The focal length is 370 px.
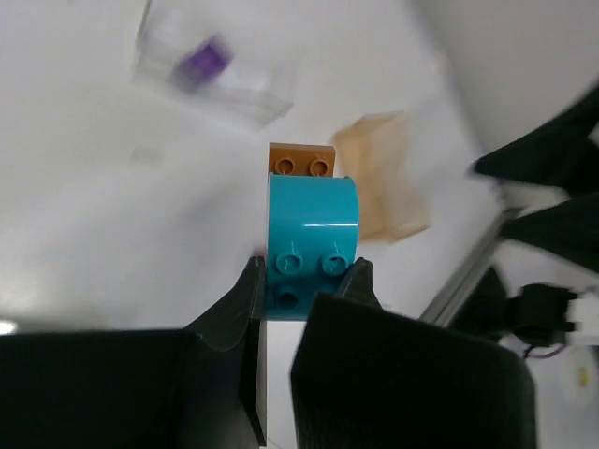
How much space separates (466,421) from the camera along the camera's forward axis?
31 millimetres

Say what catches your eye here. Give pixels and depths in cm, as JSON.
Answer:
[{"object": "teal brick", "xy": [314, 235], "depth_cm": 12.8}, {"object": "orange-brown plate", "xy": [301, 162], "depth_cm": 17.6}]

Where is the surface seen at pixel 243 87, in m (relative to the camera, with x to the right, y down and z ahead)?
(-0.069, -0.173, 0.452)

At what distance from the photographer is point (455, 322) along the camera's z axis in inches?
23.29

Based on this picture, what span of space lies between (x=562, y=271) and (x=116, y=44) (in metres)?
0.92

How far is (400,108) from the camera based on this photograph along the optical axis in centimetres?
61.7

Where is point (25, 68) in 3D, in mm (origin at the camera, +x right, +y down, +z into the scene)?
(-246, -143, 327)

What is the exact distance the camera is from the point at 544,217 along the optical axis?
22.5 cm

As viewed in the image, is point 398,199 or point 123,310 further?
point 398,199

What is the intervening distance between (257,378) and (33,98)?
0.38 meters

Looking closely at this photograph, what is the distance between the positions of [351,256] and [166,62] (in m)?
0.37

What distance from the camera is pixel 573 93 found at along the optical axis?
0.61 metres

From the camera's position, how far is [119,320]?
34.0cm

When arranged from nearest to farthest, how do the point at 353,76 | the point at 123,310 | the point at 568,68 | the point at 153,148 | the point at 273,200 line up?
the point at 273,200
the point at 123,310
the point at 153,148
the point at 353,76
the point at 568,68

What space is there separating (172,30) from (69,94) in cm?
13.9

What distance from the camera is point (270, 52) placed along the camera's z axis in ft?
1.58

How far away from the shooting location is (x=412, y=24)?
0.68 meters
